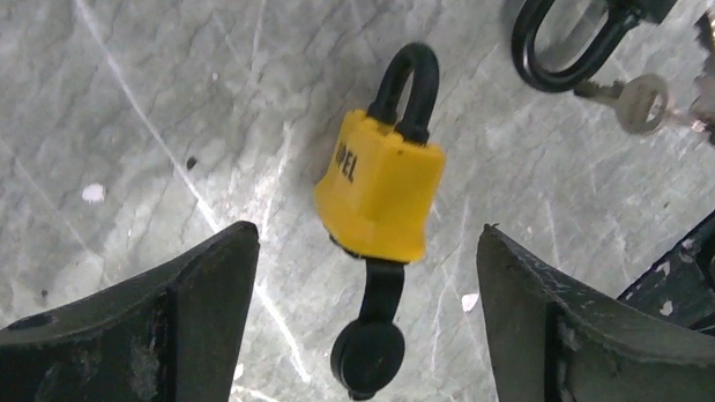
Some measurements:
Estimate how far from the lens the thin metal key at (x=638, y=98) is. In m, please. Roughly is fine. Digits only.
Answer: 0.15
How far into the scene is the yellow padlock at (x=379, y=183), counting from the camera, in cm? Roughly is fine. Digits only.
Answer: 14
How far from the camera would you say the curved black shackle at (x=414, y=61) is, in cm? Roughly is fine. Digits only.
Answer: 15
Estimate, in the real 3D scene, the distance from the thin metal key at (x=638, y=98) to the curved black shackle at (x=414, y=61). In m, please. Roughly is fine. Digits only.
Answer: 0.07
